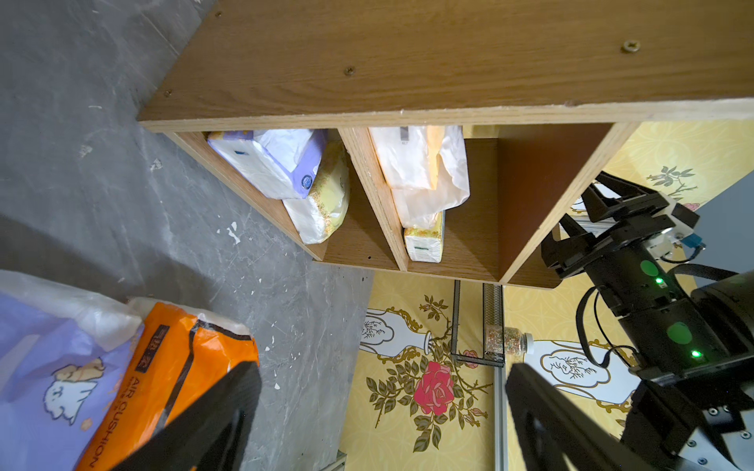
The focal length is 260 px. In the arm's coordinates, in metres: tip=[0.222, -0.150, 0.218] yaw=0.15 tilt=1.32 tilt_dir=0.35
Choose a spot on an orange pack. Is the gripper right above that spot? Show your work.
Orange pack: pixel (187, 352)
Going straight down, the gripper lands at: (64, 310)
Offset right in the picture ≈ 0.038 m
Offset up in the picture ≈ -0.049 m
Picture right, in the arm's axes = (cos(yaw), sin(yaw)) = (cos(0.15), sin(0.15)) = (0.989, 0.149)
Picture up, in the arm's axes = (-sin(yaw), cos(yaw)) = (-0.149, 0.989)
Move = offset right * picture right + offset up * picture up = 0.038 * (0.989, 0.149) + (-0.049) * (-0.149, 0.989) = (0.045, -0.043) m
Goal = tip + move = (0.222, -0.150) + (0.045, -0.043) = (0.267, -0.193) m
Distance to move = sqrt(0.045^2 + (-0.043)^2) = 0.062 m
Lined up (within 0.02 m)? 0.062 >= 0.02, so no
